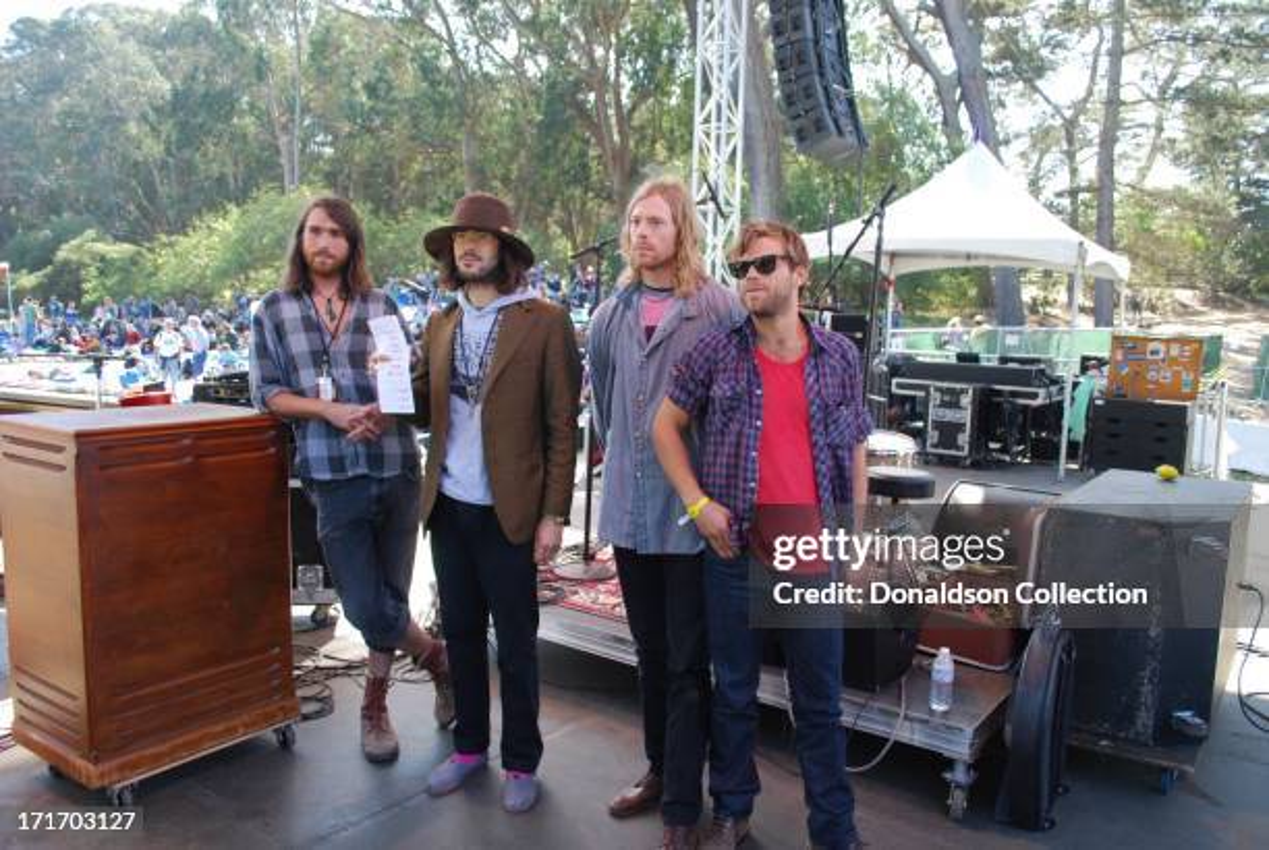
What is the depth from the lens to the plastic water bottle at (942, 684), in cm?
306.2
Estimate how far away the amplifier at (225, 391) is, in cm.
461.3
